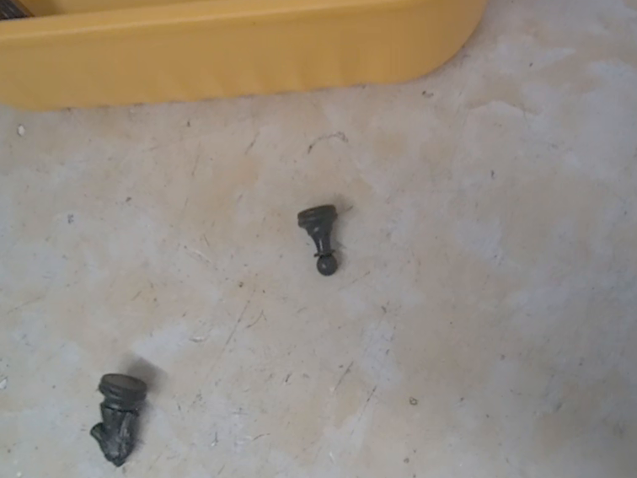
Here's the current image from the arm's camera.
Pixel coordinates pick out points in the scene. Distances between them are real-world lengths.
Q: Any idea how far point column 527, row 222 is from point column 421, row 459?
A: Looks like 0.093 meters.
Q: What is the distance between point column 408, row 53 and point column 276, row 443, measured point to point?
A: approx 0.142 meters
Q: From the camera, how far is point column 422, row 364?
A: That's 0.209 meters.
